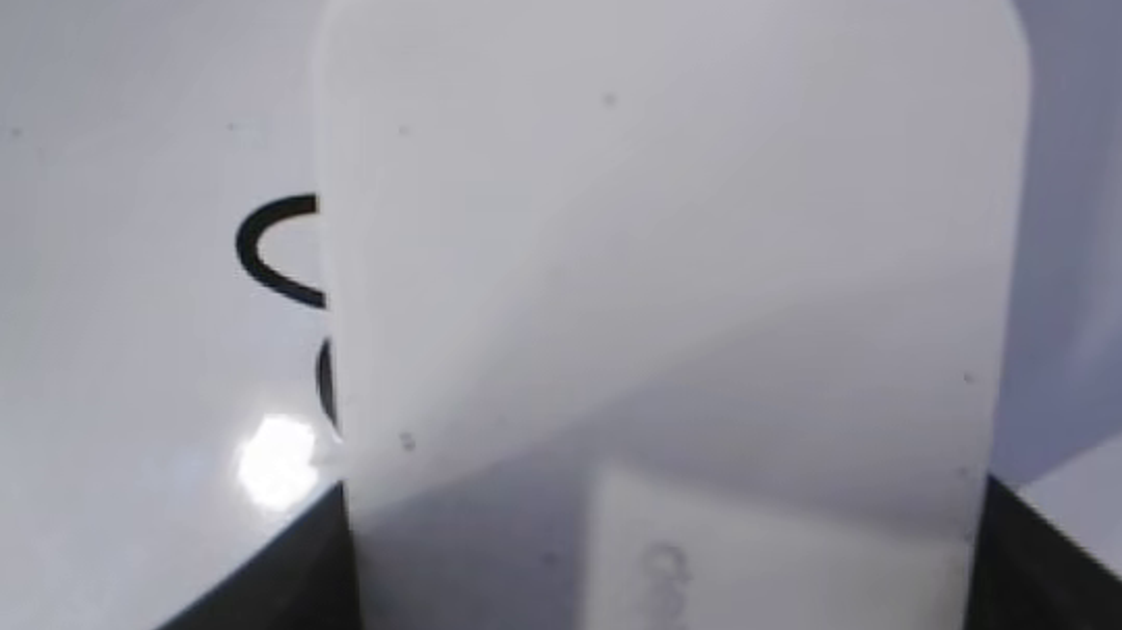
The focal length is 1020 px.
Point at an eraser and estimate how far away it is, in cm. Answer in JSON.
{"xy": [665, 265], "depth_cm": 9.3}
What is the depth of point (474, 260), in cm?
9.2
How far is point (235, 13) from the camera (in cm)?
11.3
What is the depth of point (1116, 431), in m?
0.129
